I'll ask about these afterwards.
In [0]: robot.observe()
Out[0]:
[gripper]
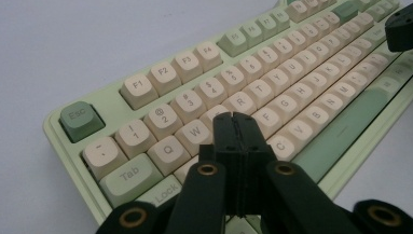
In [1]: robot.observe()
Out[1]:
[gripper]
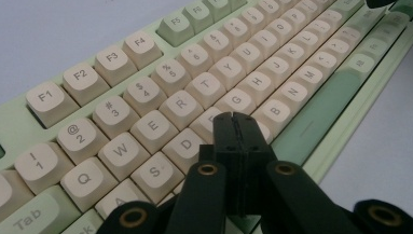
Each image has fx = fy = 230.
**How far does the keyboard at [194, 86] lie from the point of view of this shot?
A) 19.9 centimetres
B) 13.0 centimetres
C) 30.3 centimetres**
B

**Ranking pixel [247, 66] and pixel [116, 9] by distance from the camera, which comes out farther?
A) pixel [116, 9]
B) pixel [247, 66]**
A

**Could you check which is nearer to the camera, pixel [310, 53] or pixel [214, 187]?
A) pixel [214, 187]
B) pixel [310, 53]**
A

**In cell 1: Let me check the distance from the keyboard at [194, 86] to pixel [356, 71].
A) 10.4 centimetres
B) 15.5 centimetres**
A

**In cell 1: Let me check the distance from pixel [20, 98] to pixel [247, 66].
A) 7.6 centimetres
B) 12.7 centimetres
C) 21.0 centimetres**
B

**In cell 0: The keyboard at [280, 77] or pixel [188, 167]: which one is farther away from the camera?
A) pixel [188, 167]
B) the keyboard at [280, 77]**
B

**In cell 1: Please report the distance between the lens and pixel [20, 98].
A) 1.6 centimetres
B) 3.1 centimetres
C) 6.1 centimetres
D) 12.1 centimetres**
D

